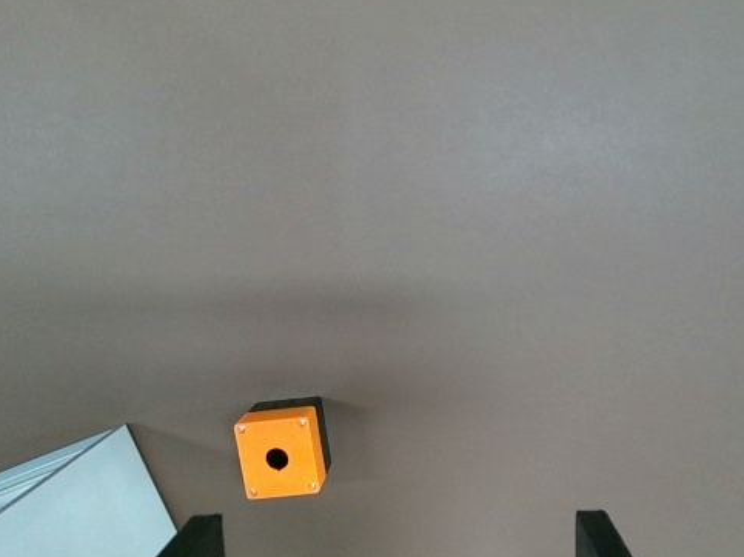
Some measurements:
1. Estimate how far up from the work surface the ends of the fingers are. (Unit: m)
0.44
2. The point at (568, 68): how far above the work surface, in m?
0.00
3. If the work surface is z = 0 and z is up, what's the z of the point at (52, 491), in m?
0.14
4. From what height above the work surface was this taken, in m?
0.59
